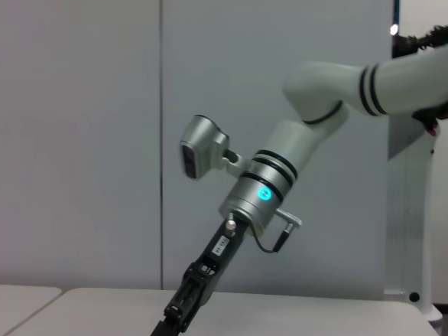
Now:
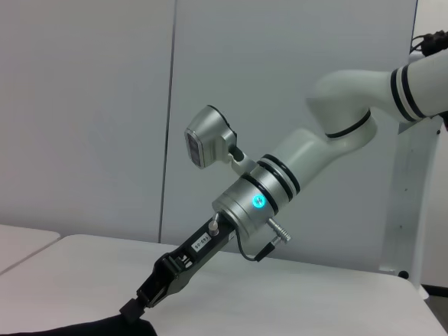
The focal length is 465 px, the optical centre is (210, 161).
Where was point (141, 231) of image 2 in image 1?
[142, 278]
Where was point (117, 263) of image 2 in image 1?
[120, 314]
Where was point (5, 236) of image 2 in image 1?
[7, 296]
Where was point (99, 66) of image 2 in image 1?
[89, 120]
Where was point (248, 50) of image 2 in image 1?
[231, 92]
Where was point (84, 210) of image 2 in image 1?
[84, 262]
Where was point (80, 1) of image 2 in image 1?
[66, 59]
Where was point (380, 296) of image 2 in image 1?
[385, 324]
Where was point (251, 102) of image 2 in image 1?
[240, 140]
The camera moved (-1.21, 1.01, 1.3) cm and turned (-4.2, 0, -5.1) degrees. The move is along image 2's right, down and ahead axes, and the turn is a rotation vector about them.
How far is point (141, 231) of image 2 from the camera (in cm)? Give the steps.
In image 1: (142, 278)
Lens distortion: small
Corrected for the turn = (142, 278) rotated by (4.2, 0, 5.1) degrees = (135, 236)
Shift in x = 135 - 141 = -6 px, too small to triangulate
Estimated depth ≈ 83.9 cm
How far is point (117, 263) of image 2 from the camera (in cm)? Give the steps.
In image 1: (120, 314)
Lens distortion: small
Corrected for the turn = (120, 314) rotated by (4.2, 0, 5.1) degrees = (110, 269)
Shift in x = 110 - 117 = -7 px, too small to triangulate
Estimated depth ≈ 70.0 cm
